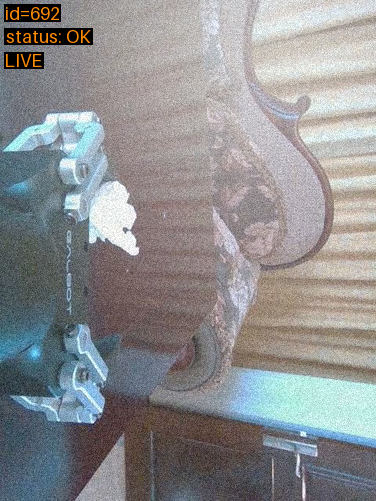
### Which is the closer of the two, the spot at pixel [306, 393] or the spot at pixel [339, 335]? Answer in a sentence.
For the spot at pixel [306, 393] versus the spot at pixel [339, 335], closer to the camera is the spot at pixel [306, 393].

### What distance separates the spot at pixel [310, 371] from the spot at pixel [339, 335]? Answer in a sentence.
Between the spot at pixel [310, 371] and the spot at pixel [339, 335], the distance is 1.2 ft.

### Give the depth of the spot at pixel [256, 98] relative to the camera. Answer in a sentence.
From the viewpoint of this photo, the spot at pixel [256, 98] is 4.9 ft away.

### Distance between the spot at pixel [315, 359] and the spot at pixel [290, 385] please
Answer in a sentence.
The spot at pixel [315, 359] and the spot at pixel [290, 385] are 1.8 ft apart.

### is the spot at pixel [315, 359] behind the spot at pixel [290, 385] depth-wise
yes

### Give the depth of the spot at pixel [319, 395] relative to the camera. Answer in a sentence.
The range from the camera to the spot at pixel [319, 395] is 5.5 ft.

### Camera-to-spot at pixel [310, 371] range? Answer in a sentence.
Seen from the camera, the spot at pixel [310, 371] lies at a depth of 7.5 ft.

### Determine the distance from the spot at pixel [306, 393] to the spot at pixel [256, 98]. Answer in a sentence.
Measured point to point, the spot at pixel [306, 393] and the spot at pixel [256, 98] are 5.2 ft apart.

